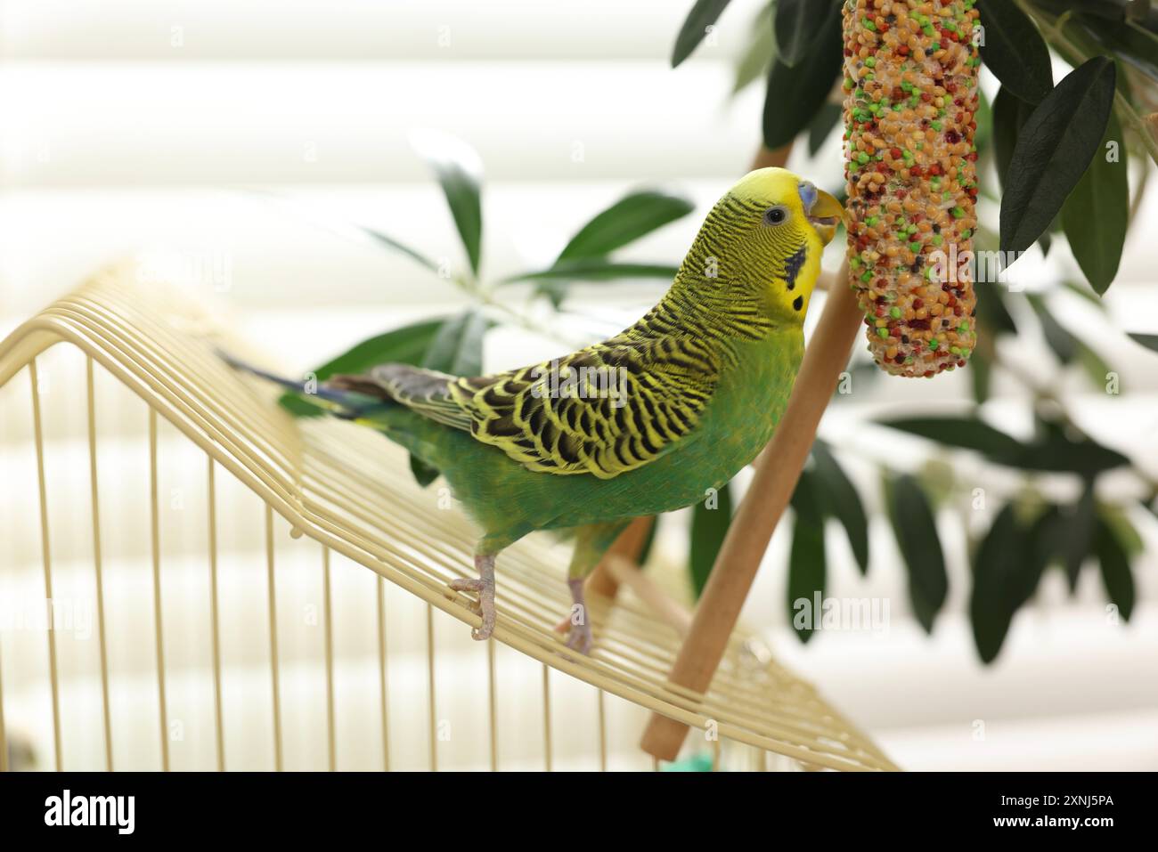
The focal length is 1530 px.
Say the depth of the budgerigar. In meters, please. 0.441 metres.
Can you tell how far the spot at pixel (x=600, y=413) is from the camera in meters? 0.441 metres.
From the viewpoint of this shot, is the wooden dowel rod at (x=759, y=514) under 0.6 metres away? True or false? True.
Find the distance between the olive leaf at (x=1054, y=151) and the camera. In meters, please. 0.409 metres.
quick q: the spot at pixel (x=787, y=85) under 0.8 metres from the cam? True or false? True.
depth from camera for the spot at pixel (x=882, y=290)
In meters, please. 0.416 metres.
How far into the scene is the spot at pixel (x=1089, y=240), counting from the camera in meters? 0.449 metres.
